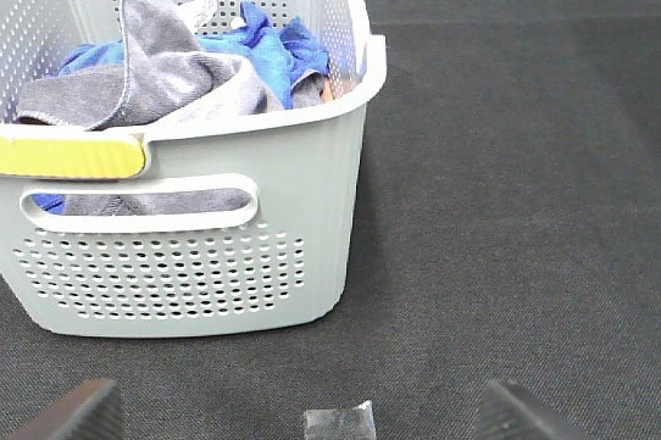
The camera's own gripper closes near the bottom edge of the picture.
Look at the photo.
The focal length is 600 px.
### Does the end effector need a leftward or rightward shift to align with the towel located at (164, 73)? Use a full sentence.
Horizontally, the towel located at (164, 73) is offset from the gripper to the left.

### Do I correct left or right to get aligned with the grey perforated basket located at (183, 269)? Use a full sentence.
Measured against the claw, the grey perforated basket located at (183, 269) lies left.

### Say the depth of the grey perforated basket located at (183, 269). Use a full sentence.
From the lens, the grey perforated basket located at (183, 269) is about 36.6 cm away.

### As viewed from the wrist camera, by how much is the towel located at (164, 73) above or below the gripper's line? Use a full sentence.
The vertical component of the towel located at (164, 73)'s offset from the gripper axis, in the wrist image, is 4.7 cm up.

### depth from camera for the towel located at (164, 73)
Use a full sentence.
Seen from the camera, the towel located at (164, 73) lies at a depth of 43.5 cm.

